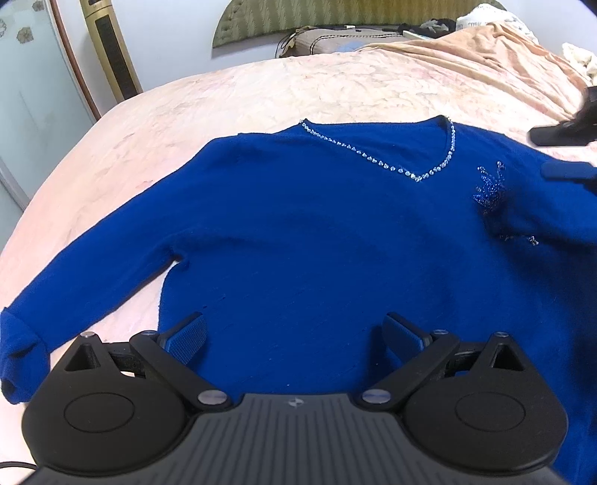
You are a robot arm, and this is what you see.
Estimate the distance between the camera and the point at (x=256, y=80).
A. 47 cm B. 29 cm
A
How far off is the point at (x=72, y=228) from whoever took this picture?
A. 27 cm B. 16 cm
A
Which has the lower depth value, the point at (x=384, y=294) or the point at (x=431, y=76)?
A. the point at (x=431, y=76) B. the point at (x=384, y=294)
B
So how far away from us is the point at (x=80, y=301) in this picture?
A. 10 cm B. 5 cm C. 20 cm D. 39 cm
C
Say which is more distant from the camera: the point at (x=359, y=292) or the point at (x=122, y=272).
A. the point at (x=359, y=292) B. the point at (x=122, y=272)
B
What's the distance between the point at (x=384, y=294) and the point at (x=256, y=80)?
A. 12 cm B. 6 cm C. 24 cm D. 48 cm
D
